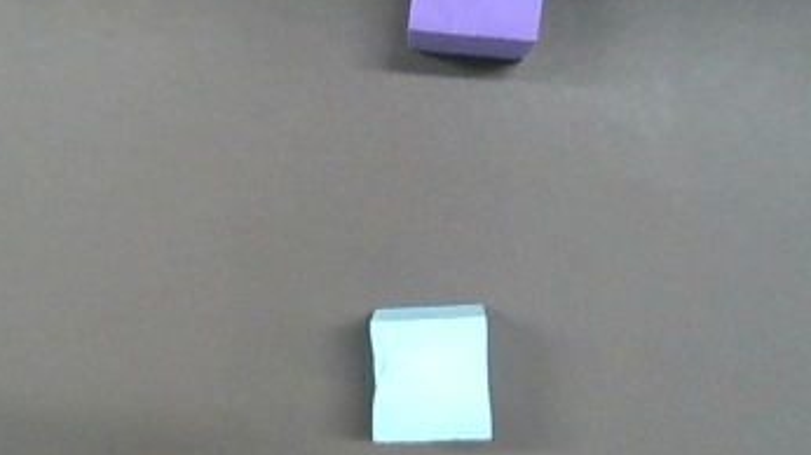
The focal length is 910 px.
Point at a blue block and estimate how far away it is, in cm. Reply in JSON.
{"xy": [432, 397], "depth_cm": 46.8}
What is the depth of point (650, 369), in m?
0.494
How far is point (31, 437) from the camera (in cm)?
55.0
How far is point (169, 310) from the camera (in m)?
0.528
